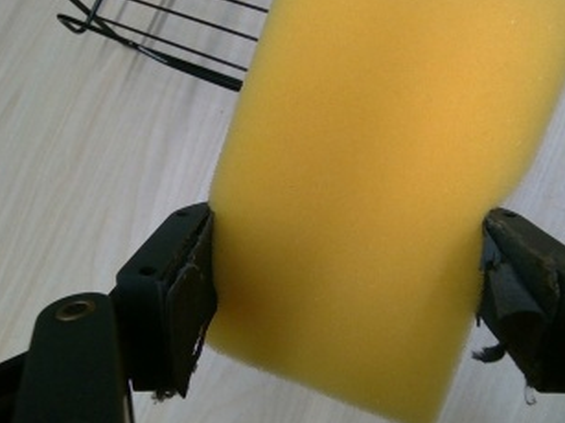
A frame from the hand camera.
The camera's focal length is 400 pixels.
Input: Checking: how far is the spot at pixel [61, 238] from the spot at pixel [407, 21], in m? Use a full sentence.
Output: A straight line from the spot at pixel [61, 238] to the spot at pixel [407, 21] would be 0.263 metres long.
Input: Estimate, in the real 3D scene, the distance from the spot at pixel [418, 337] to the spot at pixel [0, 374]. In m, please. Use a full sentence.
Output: The distance from the spot at pixel [418, 337] to the spot at pixel [0, 374] is 0.081 metres.
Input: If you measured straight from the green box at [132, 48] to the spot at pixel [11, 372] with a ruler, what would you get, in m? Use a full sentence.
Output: There isn't a green box in this view.
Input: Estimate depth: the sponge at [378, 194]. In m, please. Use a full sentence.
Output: The sponge at [378, 194] sits 0.092 metres from the camera.
